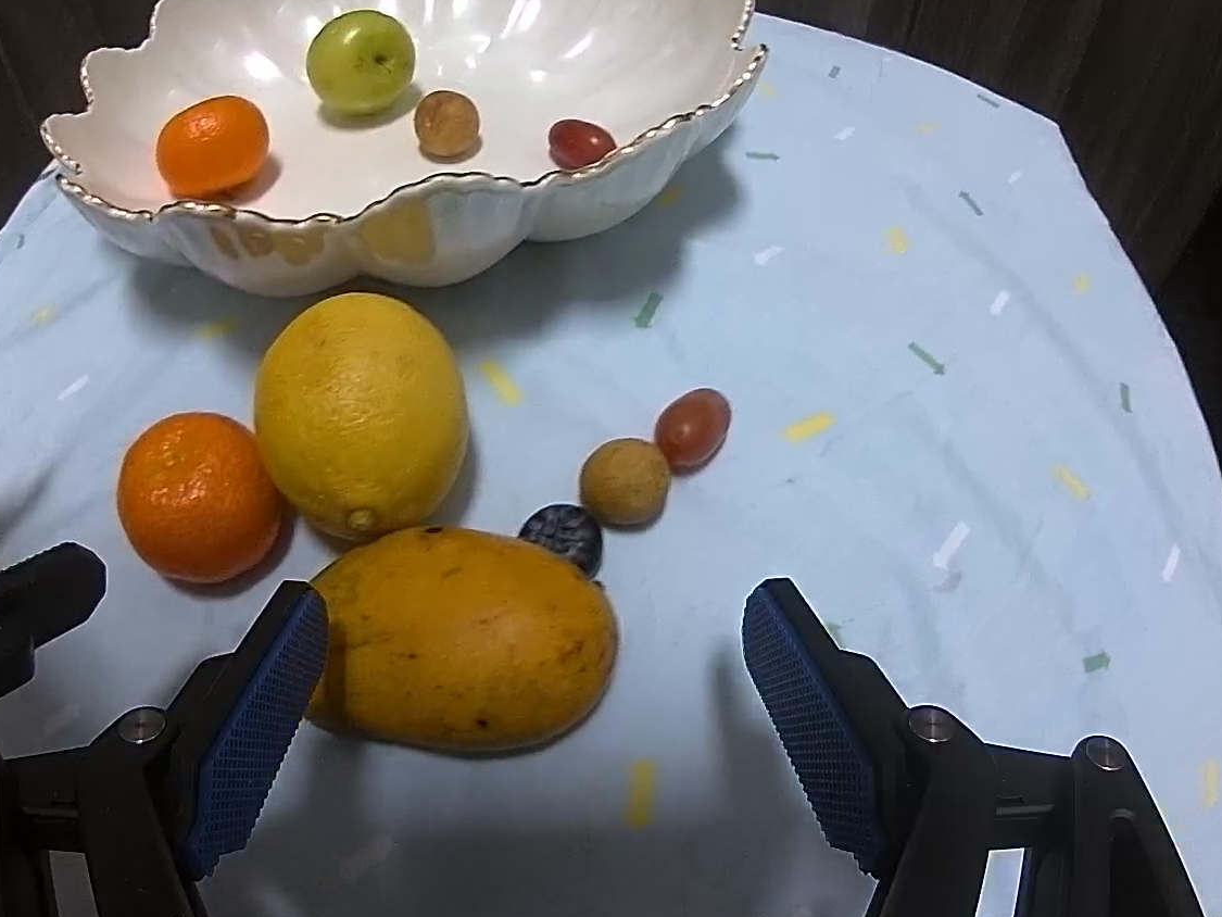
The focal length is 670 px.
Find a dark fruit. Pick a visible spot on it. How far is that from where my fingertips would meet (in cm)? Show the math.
Where the fingertips would meet: at (540, 594), depth ≈ 12.9 cm
Dark fruit: at (564, 530), depth ≈ 15.9 cm
Ahead = object depth - fingertip depth = 15.9 - 12.9 = 3.0 cm
Right of the fingertips ≈ 0.6 cm
Down from the fingertips ≈ -0.7 cm
Distance = √(ahead² + right² + down²) = √(3.0² + 0.6² + (-0.7)²) = 3.1 cm
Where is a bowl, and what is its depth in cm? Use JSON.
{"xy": [552, 25], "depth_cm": 30.2}
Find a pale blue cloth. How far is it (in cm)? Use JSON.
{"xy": [1010, 525], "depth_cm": 16.1}
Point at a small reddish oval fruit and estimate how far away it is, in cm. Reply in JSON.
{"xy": [690, 431], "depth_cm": 17.0}
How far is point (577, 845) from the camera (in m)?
0.124
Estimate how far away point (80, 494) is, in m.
0.175
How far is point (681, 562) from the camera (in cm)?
16.4
